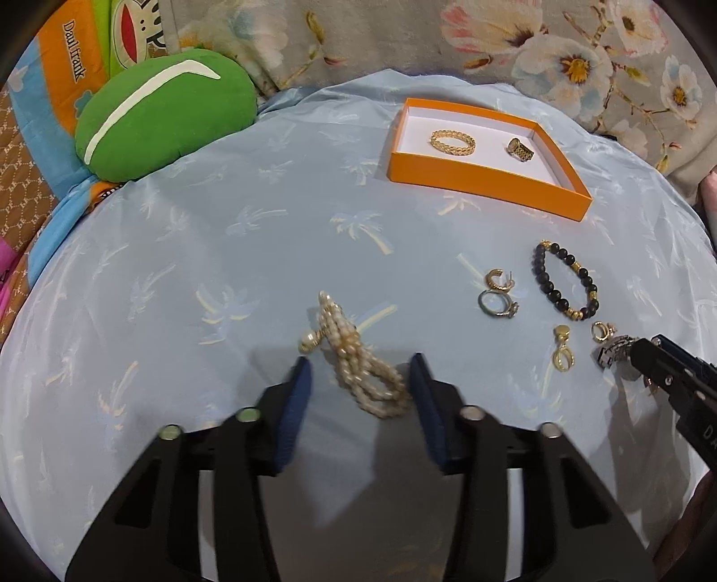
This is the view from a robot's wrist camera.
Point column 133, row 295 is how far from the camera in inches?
6.3
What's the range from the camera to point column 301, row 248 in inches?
7.2
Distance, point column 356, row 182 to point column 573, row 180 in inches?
9.5
